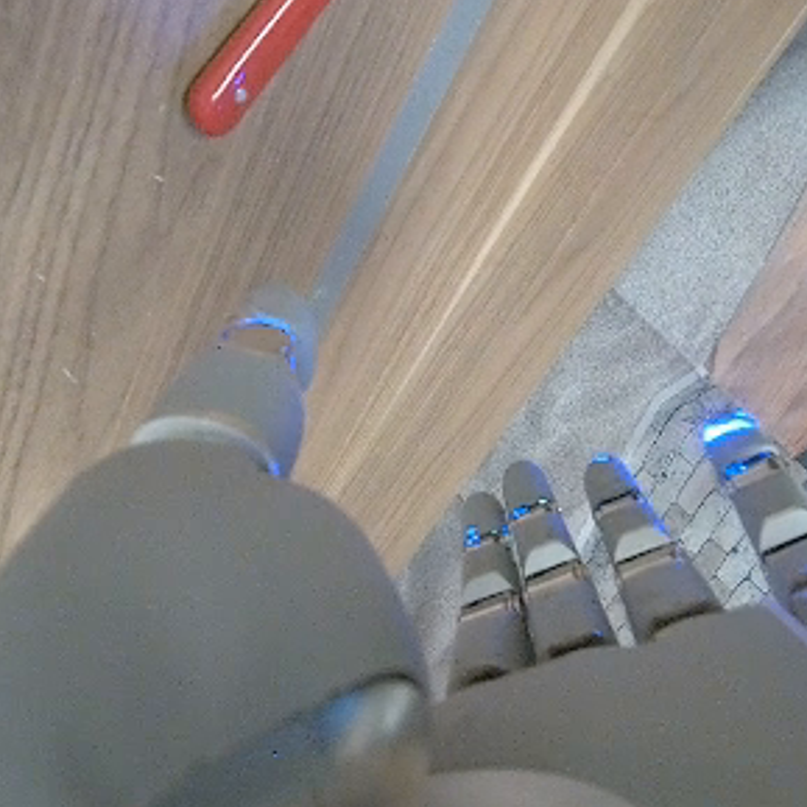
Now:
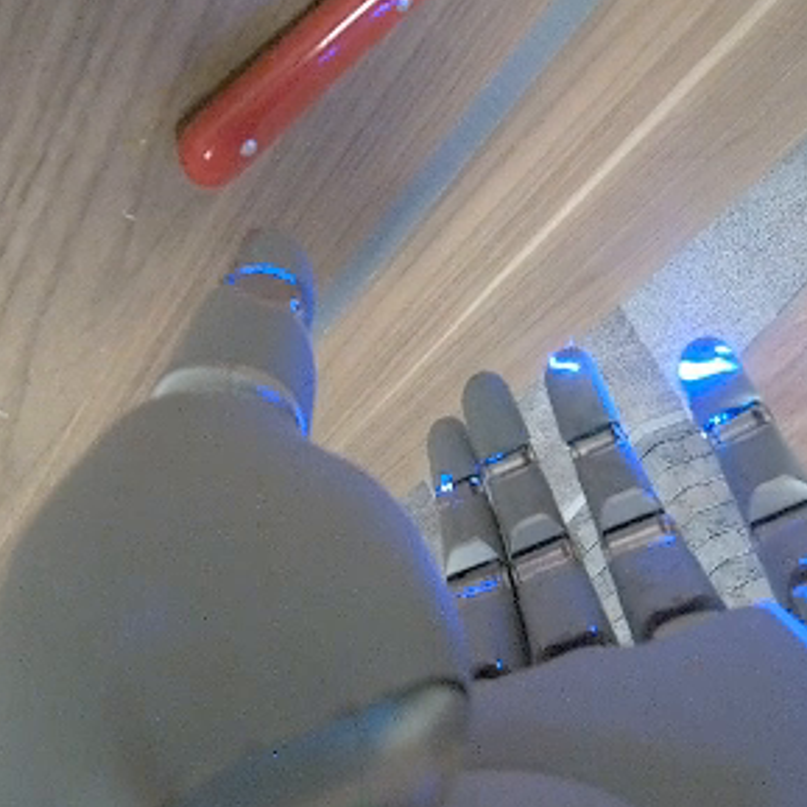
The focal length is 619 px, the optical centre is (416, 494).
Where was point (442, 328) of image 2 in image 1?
[442, 303]
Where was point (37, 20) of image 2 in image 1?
[79, 4]
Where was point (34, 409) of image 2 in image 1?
[98, 374]
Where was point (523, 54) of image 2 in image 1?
[456, 18]
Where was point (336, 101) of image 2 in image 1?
[308, 66]
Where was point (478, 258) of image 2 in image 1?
[461, 225]
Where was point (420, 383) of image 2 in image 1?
[431, 372]
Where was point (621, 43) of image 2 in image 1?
[540, 4]
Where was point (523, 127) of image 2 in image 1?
[472, 88]
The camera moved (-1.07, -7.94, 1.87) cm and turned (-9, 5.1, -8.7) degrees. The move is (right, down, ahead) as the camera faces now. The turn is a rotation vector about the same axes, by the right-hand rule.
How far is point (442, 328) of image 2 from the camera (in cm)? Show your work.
Match in image 1: (442, 303)
Lens distortion: small, but non-square pixels can throw off triangulation
Depth by eye ≈ 33.6 cm
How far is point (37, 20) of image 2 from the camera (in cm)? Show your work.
Match in image 1: (79, 4)
Lens distortion: small, but non-square pixels can throw off triangulation
Depth by eye ≈ 12.7 cm
